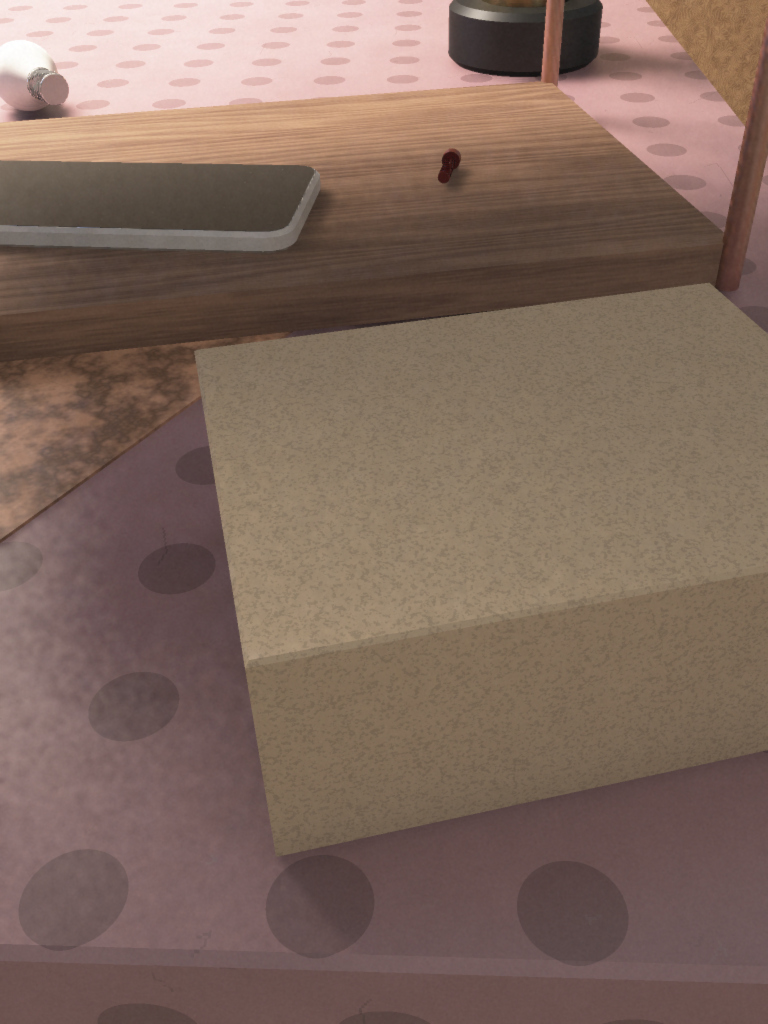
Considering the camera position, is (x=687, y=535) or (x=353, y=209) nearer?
(x=687, y=535)

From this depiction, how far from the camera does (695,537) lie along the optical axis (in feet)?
0.56

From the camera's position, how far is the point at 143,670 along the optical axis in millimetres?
220

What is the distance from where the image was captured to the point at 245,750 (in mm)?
202

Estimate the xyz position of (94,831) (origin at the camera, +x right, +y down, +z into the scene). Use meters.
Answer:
(-0.056, 0.061, 0.187)

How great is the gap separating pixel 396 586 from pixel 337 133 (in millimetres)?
353

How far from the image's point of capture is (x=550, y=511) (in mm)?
177

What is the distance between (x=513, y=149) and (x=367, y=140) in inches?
2.66

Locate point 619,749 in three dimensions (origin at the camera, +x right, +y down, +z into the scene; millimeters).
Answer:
(45, 45, 185)

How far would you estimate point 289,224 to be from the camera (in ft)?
1.16

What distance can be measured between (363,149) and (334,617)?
336 mm

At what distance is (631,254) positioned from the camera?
347 millimetres

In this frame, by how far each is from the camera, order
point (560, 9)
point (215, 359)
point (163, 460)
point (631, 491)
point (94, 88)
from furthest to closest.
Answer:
1. point (94, 88)
2. point (560, 9)
3. point (163, 460)
4. point (215, 359)
5. point (631, 491)

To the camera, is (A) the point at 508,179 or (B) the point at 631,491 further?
(A) the point at 508,179

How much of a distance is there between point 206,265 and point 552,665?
0.762ft

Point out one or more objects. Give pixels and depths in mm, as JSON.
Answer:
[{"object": "bolt", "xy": [449, 164], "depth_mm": 404}]

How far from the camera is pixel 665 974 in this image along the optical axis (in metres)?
0.16

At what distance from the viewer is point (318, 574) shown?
6.49 inches
